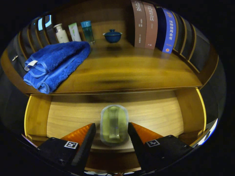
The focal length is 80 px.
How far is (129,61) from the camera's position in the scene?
0.177 m

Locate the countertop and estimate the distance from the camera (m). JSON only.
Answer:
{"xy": [128, 70], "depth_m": 0.155}

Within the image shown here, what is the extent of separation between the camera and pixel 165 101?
22.4cm

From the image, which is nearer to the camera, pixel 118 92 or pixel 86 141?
pixel 86 141

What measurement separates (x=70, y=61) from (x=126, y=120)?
0.217 metres

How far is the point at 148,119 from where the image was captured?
195 millimetres

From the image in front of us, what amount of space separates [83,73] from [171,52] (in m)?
0.330

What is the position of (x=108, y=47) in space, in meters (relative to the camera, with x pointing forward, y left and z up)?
(0.238, 0.027, 0.157)

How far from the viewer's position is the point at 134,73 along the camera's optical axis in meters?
0.150

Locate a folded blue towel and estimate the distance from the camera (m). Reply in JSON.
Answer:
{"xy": [55, 65], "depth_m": 0.117}

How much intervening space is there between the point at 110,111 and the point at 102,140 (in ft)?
0.310

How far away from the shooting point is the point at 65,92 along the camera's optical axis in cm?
12.5

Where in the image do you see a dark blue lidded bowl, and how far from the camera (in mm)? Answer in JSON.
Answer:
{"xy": [112, 36], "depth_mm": 229}

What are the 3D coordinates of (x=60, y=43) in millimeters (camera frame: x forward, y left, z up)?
(168, 175, 168)

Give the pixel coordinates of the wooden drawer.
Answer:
(38, 117)

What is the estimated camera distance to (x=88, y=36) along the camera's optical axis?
233 mm

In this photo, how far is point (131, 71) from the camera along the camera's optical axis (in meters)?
0.154

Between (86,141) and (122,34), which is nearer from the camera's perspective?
(86,141)

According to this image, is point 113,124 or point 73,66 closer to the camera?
point 73,66

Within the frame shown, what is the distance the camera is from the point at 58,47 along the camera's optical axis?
14.4cm

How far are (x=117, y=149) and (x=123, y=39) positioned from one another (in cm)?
46.6
